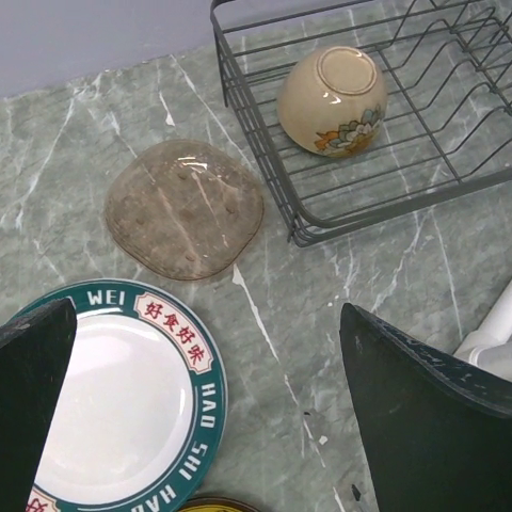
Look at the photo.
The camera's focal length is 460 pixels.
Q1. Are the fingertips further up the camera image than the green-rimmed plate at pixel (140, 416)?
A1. yes

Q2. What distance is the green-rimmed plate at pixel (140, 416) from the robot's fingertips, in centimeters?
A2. 25.8 centimeters

